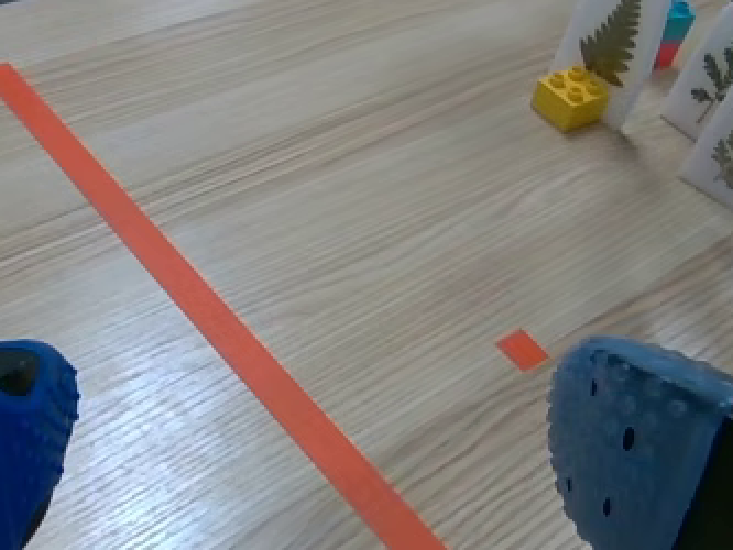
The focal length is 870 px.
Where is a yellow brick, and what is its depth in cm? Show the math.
Pixel: (573, 95)
Edge pixels: (536, 110), (605, 87)
Size in pixels = √((605 − 536)² + (110 − 87)²) = 73 px
Actual size ≈ 4.2 cm
Depth = focal length × actual size ÷ size in pixels = 870 × 4.2 ÷ 73 = 50.1 cm
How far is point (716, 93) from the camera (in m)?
0.52
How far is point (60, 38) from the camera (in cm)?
55.2
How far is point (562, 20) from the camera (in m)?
0.63
